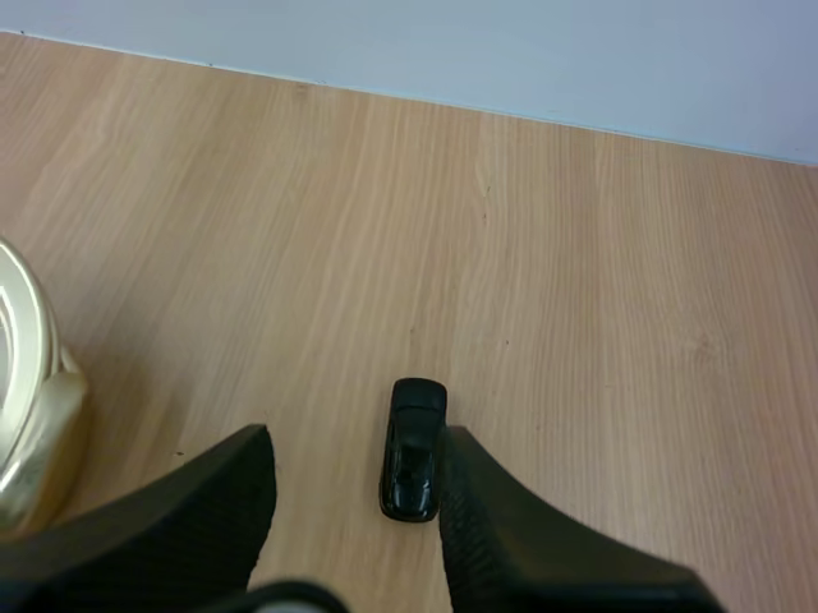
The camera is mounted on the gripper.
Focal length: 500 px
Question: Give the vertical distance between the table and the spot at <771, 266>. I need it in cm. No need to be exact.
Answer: Roughly 0 cm.

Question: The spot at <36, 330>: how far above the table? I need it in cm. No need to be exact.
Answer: Roughly 7 cm.

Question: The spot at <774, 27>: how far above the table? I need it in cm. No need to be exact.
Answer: Roughly 9 cm.

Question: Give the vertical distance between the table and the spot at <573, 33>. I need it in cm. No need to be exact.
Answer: Roughly 7 cm.

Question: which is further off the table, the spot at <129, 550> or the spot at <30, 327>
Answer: The spot at <129, 550>.

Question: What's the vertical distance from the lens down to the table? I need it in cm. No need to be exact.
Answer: Roughly 25 cm.

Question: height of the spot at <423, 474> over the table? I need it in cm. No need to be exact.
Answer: Roughly 2 cm.

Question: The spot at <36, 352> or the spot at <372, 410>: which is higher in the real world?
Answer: The spot at <36, 352>.

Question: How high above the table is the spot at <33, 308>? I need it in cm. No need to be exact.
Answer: Roughly 8 cm.

